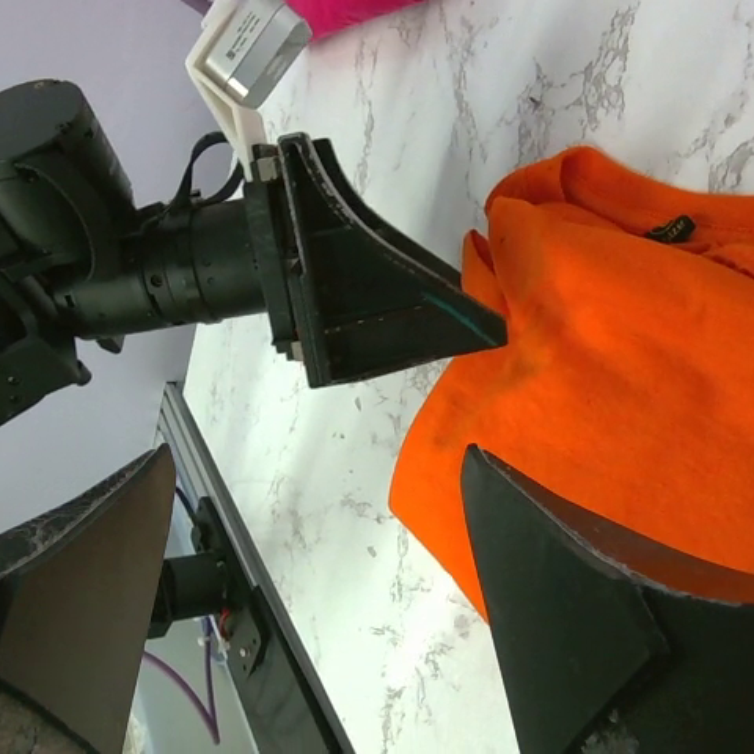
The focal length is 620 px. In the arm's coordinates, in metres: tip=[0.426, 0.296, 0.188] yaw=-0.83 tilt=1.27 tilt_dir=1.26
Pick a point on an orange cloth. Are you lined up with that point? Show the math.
Orange cloth: at (657, 388)
Going straight down, the gripper lands at: (655, 455)
Error right in the image ≈ 0.001 m
Error up in the image ≈ 0.025 m
Image right, in the arm's axes = (cos(yaw), sin(yaw)) = (cos(-0.83), sin(-0.83)) = (0.675, -0.738)
Image up, in the arm's axes = (-sin(yaw), cos(yaw)) = (0.738, 0.675)
Move = error right × image right + error up × image up = 0.001 × (0.675, -0.738) + 0.025 × (0.738, 0.675) = (0.019, 0.016) m
Goal = tip + move = (0.426, 0.296) + (0.019, 0.016) = (0.445, 0.312) m
Length of the move = √(0.019² + 0.016²) = 0.025 m
Lined up (within 0.02 m)? 0.025 ≥ 0.02, so no
